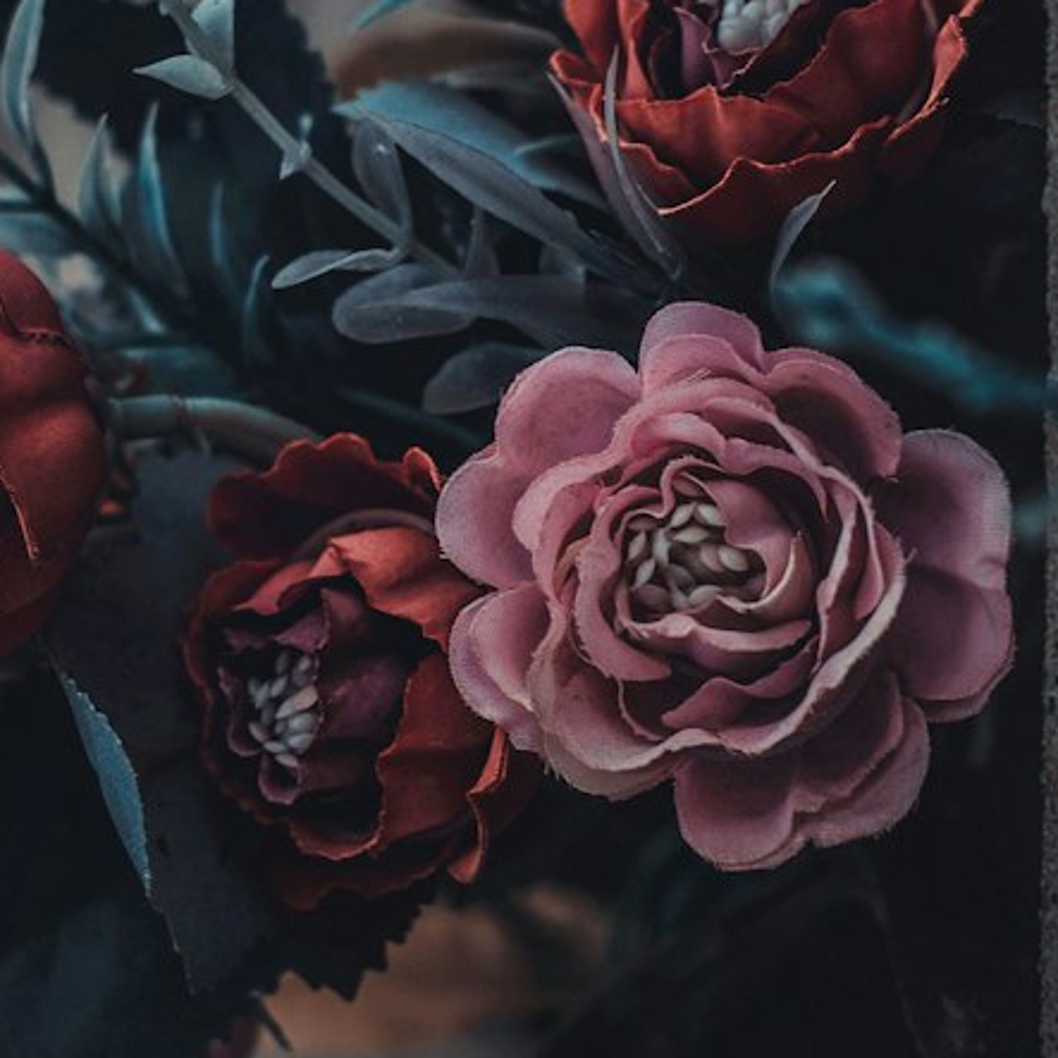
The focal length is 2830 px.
Q1. Along the viewing direction, how far away is the flower bouquet @ column 423, row 335? Give it in millimetres.
A1. 292 millimeters

Q2. Camera-to-point column 794, row 777 range? Give it in millimetres.
A2. 258 millimeters

Q3. Tell me which of point column 273, row 347 and the pink carnation @ column 727, row 583 is more distant from the lens.
A3. point column 273, row 347

Q4. Estimate depth: point column 648, row 137. Give it in millimetres.
A4. 271 millimeters

Q5. From the camera, how far is point column 251, row 908? Give it in millimetres.
A5. 282 millimeters

